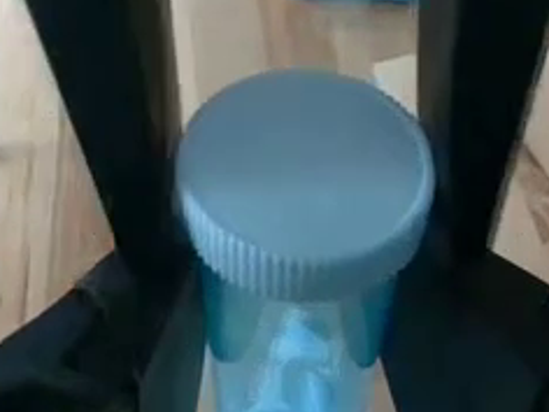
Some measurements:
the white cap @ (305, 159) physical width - 27 mm
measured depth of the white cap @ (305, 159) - 81 mm
